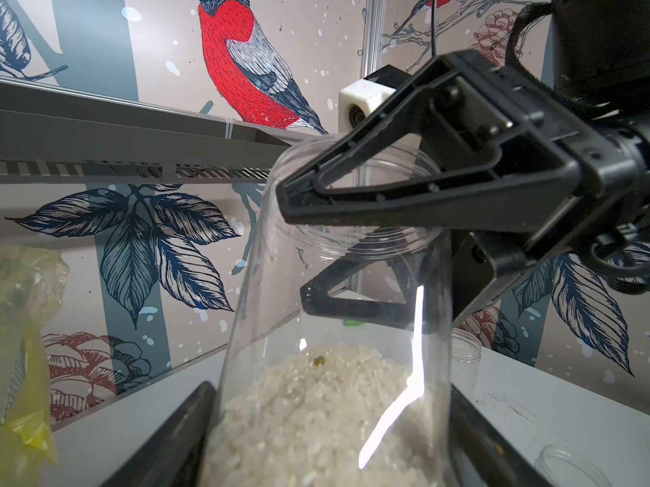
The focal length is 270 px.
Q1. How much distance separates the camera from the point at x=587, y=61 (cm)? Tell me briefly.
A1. Roughly 12.6 cm.

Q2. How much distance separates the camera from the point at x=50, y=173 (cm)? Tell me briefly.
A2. Roughly 25.1 cm.

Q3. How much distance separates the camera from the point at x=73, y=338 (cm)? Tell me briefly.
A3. Roughly 41.9 cm.

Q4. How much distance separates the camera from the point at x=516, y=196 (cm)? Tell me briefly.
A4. Roughly 7.4 cm.

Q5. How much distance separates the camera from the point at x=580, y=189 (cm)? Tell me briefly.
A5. Roughly 8.5 cm.

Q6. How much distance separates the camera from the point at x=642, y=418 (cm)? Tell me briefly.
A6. Roughly 47.7 cm.

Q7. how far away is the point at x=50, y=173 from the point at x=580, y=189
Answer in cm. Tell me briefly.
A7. Roughly 37.7 cm.

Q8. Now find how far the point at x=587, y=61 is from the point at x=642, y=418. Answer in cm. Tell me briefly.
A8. roughly 65.4 cm

